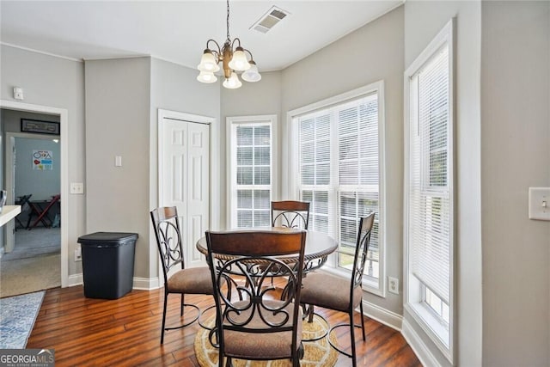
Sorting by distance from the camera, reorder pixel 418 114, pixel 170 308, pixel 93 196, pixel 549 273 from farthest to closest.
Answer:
1. pixel 93 196
2. pixel 170 308
3. pixel 418 114
4. pixel 549 273

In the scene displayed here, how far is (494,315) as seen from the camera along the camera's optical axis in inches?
43.5

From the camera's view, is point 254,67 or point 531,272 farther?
point 254,67

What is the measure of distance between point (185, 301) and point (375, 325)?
6.09ft

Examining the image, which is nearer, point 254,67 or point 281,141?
point 254,67

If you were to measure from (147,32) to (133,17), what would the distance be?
0.23 meters

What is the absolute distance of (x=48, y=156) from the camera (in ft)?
24.8

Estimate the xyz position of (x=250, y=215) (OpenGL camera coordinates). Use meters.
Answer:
(-0.33, -0.43, -3.59)

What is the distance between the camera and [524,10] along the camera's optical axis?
1.05m

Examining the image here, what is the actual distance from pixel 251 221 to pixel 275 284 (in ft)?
2.85

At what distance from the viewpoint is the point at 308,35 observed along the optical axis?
8.79ft

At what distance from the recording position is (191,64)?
11.0 ft

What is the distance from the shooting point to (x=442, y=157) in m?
1.66

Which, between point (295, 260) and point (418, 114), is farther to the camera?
point (418, 114)

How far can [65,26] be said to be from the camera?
98.8 inches

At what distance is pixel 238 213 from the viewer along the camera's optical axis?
3635 millimetres

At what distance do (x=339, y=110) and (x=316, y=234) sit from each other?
1.32 metres

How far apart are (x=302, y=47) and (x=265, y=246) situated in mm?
2490

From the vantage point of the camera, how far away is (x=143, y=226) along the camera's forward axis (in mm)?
3088

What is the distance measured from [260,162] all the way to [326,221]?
1.20 m

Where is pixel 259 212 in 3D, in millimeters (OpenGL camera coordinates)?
(-202, -393, -3561)

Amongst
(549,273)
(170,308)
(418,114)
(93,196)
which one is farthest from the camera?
(93,196)

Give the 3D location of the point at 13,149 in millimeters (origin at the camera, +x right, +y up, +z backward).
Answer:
(-4385, 576, -4434)
